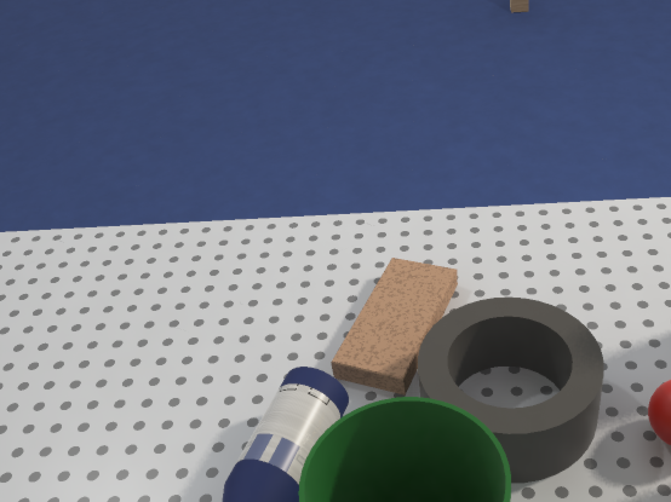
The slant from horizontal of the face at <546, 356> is 90°.
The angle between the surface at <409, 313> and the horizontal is 0°.
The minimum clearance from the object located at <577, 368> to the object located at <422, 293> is 1.3 cm.
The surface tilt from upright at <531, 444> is 0°.
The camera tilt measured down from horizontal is 39°.
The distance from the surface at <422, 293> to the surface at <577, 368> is 14.6 cm.
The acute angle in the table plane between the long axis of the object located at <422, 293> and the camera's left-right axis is 66°.
